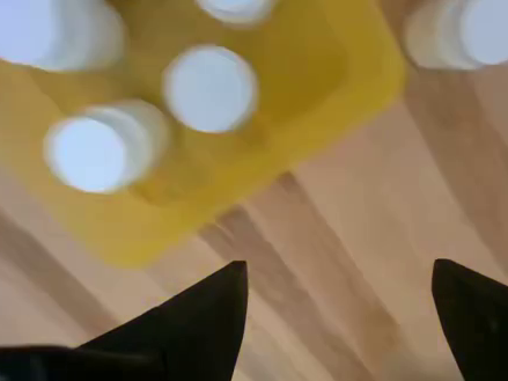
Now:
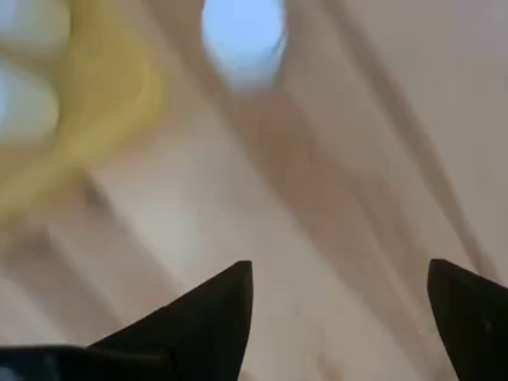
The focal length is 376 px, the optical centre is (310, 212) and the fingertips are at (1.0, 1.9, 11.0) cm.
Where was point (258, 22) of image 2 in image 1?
out of view
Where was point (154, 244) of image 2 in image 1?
[332, 220]
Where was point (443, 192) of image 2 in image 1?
out of view
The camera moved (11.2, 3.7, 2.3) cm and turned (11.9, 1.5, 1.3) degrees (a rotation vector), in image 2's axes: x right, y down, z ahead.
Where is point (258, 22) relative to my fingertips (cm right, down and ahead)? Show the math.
Same point in image 1: out of view, so can't triangulate
Depth ≈ 16.2 cm
Right of the camera = (x - centre x) · depth / focal length = (258 - 310) · 16.2 / 376 = -2.2 cm
Down from the camera = (y - centre y) · depth / focal length = (22 - 212) · 16.2 / 376 = -8.2 cm
From the fingertips = (right, down, depth) - fingertips = (-2.2, -8.2, 16.2) - (1.0, 1.9, 11.0) = (-3.2, -10.1, 5.2) cm
If I closed now, would that point be between the fingertips? no
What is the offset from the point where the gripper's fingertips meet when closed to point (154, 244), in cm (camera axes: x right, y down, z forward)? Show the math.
Same point in image 1: (332, 220)
Lens distortion: small
Corrected for the turn = (332, 220) rotated by (-11.9, -1.5, -1.3) degrees = (324, 299)
Parallax in x = 324 - 154 = 170 px
Pixels from centre = 324 - 310 = 14 px
Depth = (focal length · move right - pixels from centre · move ahead) / parallax = (376 · 11.2 - 14 · 2.3) / 170 = (4211.2 - 32.2) / 170 = 4179 / 170 = 24.6 cm
Right of the camera = (x - centre x) · depth / focal length = (154 - 310) · 24.6 / 376 = -10.2 cm
Down from the camera = (y - centre y) · depth / focal length = (244 - 212) · 24.6 / 376 = 2.1 cm
From the fingertips = (right, down, depth) - fingertips = (-10.2, 2.1, 24.6) - (1.0, 1.9, 11.0) = (-11.2, 0.2, 13.6) cm
If I closed now, would that point be between the fingertips? no
